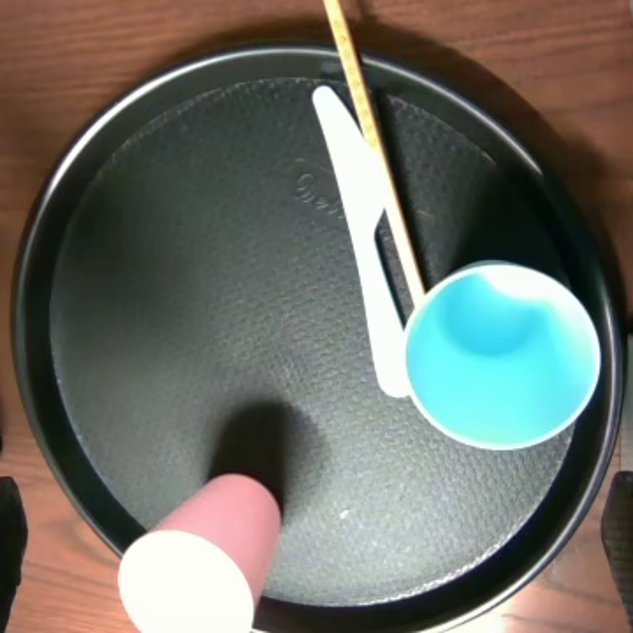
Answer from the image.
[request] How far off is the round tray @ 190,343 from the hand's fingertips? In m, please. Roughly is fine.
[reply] The fingertips are 0.27 m from the round tray @ 190,343.
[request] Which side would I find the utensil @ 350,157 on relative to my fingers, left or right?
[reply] Right, that's it.
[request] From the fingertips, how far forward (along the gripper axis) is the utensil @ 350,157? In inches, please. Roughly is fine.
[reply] Looks like 9 in.
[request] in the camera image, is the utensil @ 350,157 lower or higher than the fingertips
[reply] The utensil @ 350,157 is higher in the camera image.
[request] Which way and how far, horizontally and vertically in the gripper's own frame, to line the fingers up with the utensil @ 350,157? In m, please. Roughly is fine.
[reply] Aligning the claw with the utensil @ 350,157 in the end effector's frame takes 0.02 m to the right and 0.02 m up.
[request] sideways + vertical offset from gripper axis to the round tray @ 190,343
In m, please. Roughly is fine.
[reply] Aligning the claw with the round tray @ 190,343 in the end effector's frame takes 0.08 m to the left and 0.09 m down.
